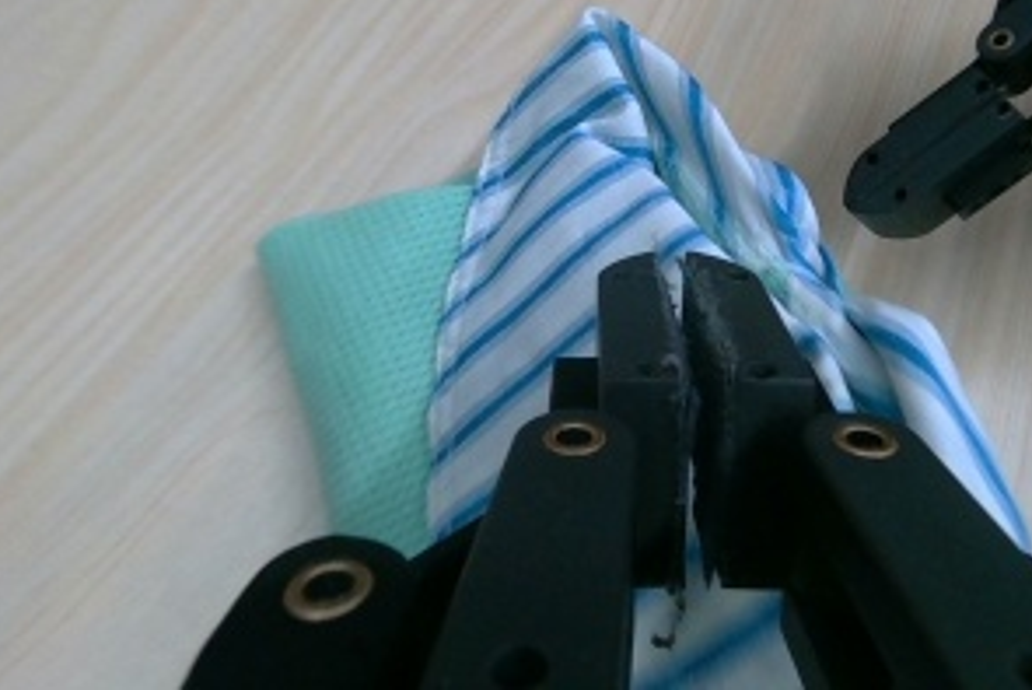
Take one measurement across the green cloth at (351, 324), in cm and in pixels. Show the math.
Real span: about 7.4 cm
Opposite edges: (331, 511), (364, 205)
Span in the image = sqrt((364 - 331)^2 + (511 - 205)^2) = 308 px
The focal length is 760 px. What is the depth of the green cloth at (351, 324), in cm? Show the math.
Distance from the camera = focal length * real span / span in the image = 760 * 7.4 / 308 = 18.3 cm
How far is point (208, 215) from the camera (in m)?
0.20
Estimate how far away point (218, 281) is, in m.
0.19
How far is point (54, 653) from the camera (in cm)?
14.2
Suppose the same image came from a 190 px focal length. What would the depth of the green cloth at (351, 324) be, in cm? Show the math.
Distance from the camera = focal length * real span / span in the image = 190 * 7.4 / 308 = 4.6 cm
